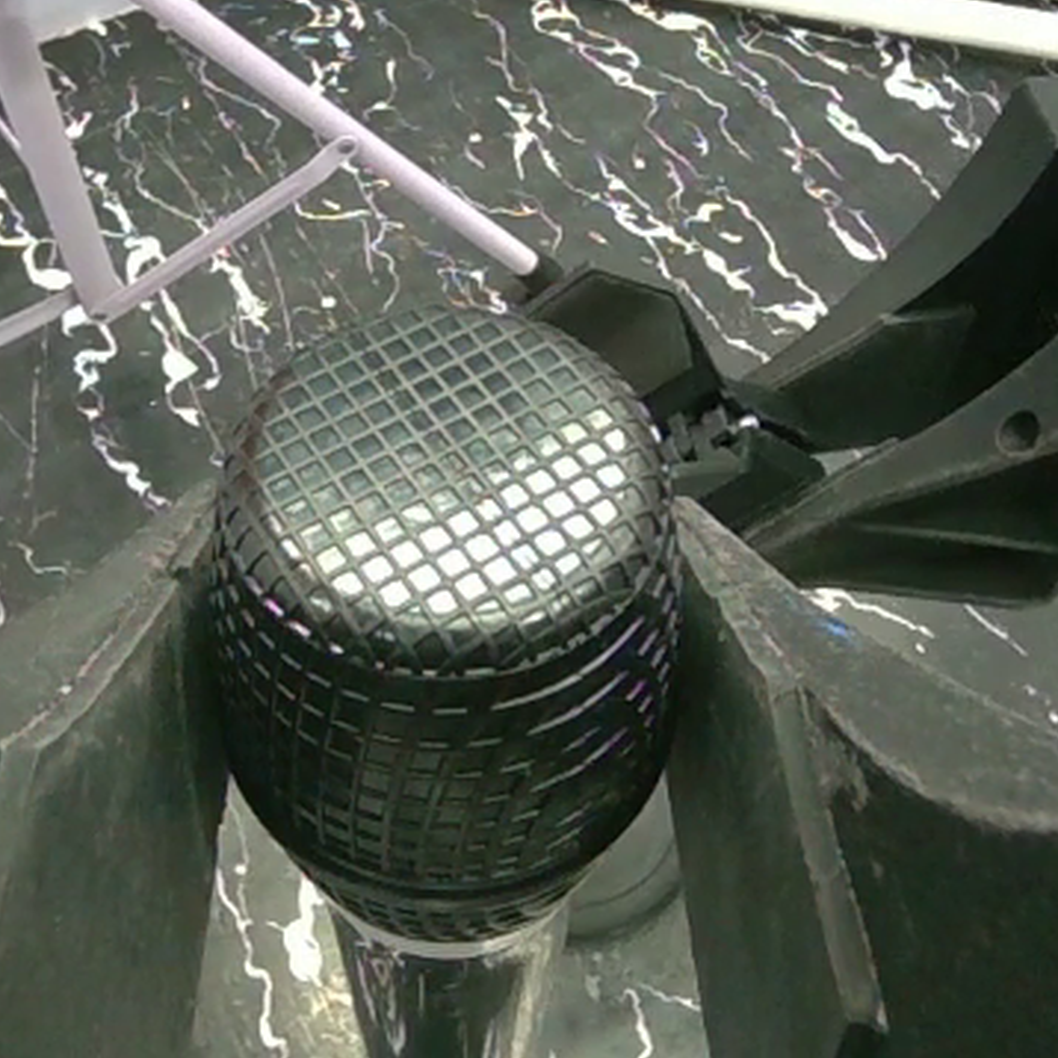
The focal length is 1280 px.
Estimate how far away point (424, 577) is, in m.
0.106
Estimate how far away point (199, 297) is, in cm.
63.9
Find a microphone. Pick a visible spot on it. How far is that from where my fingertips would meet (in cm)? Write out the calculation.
Where the fingertips would meet: pixel (447, 516), depth ≈ 14.9 cm
Microphone: pixel (441, 616), depth ≈ 10.3 cm
Ahead = object depth - fingertip depth = 10.3 - 14.9 = -4.6 cm
Right of the fingertips ≈ 0.0 cm
Down from the fingertips ≈ 0.3 cm
Straight-line distance = √(ahead² + right² + down²) = √((-4.6)² + 0.0² + 0.3²) = 4.6 cm
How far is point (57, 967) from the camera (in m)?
0.073
